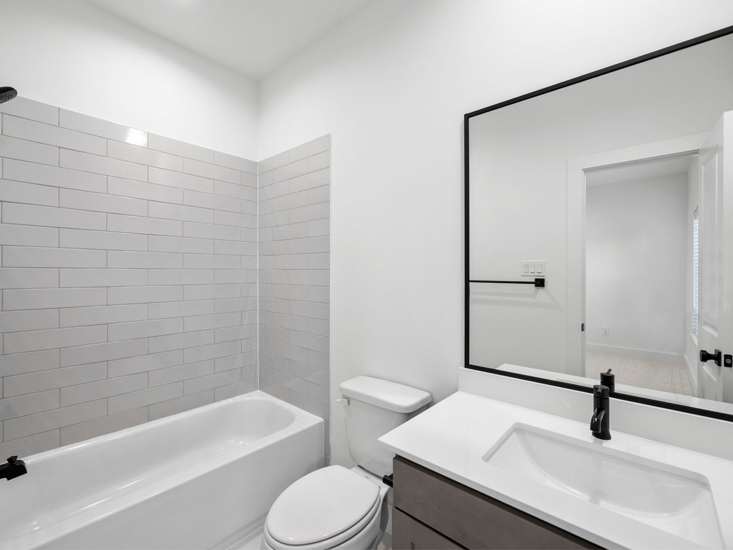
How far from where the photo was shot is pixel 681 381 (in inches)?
42.0

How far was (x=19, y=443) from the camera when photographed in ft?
5.11

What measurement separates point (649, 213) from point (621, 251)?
14 centimetres

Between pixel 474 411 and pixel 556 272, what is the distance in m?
0.59

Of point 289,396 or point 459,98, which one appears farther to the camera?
point 289,396

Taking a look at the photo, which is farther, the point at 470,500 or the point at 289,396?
the point at 289,396

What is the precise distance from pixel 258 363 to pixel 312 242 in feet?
3.49

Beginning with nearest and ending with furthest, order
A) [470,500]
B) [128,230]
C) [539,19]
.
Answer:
[470,500] → [539,19] → [128,230]

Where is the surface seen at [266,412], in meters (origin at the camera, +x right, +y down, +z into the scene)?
(-0.69, 0.95, 2.35)

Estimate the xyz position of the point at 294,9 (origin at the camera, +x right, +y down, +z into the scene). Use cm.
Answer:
(-39, -143, 185)

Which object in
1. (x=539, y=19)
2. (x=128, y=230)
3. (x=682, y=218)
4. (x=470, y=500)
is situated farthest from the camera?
(x=128, y=230)

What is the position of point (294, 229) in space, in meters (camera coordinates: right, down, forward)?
(-0.47, -0.30, 2.25)

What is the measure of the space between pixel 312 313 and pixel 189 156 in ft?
4.17

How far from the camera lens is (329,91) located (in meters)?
2.04

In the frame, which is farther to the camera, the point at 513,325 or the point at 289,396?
the point at 289,396

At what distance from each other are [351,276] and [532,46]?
129 centimetres

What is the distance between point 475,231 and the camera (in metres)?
1.47

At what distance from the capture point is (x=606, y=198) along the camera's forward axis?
1186mm

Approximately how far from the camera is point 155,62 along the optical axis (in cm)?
203

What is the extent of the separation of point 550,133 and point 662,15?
0.41 m

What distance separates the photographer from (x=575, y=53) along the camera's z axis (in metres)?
1.24

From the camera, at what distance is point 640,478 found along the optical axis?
961 millimetres

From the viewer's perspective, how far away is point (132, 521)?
1314 mm
